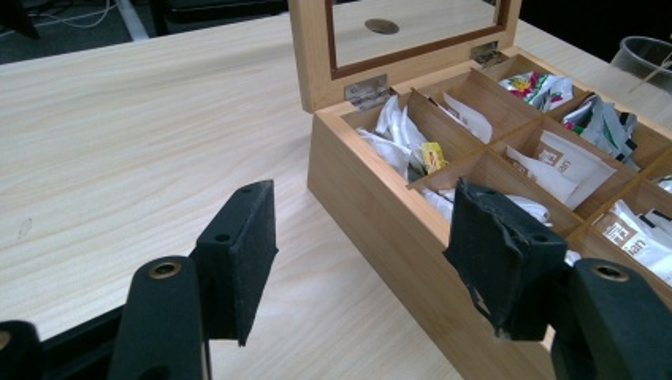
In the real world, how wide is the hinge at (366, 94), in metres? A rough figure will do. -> 0.02 metres.
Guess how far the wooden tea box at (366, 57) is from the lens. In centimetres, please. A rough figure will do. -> 24 centimetres.
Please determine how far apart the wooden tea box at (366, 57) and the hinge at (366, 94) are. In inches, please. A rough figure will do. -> 1 inch.
